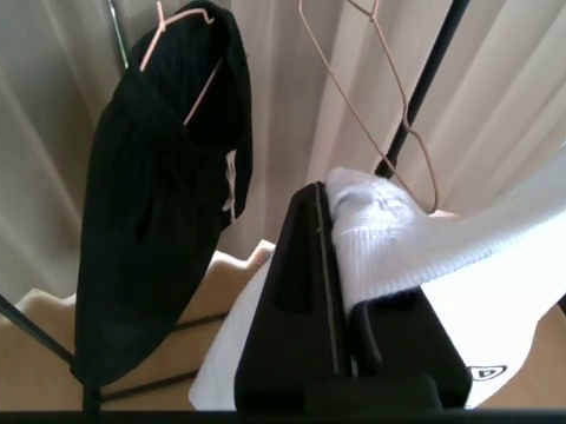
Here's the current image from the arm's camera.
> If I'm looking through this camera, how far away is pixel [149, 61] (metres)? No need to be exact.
Its depth is about 0.45 m.
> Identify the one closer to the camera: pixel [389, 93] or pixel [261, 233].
The closer one is pixel [389, 93].
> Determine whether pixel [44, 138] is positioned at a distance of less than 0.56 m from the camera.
no
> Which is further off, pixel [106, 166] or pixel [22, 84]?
Pixel [22, 84], it's more distant.
